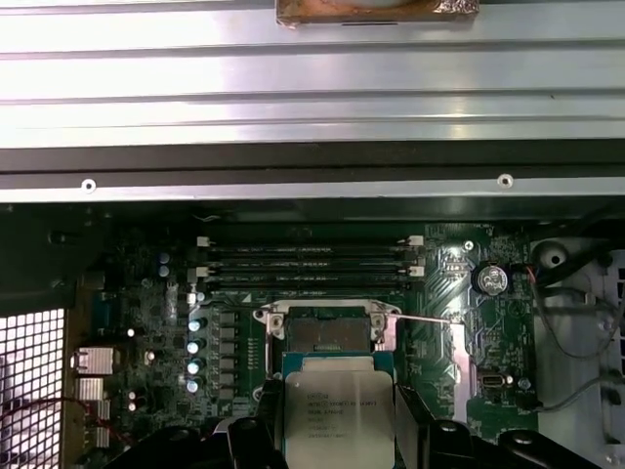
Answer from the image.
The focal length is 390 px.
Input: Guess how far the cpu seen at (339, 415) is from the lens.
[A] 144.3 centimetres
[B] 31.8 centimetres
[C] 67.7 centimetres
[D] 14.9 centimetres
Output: D
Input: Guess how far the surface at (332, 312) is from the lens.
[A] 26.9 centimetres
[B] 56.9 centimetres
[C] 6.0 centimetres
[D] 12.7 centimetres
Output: A
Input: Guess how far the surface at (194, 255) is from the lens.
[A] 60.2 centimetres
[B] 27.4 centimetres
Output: B
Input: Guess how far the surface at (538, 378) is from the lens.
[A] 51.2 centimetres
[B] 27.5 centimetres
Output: B
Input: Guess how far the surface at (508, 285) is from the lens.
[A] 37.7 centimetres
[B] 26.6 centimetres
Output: B
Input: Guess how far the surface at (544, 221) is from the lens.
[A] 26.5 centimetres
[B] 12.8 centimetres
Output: A
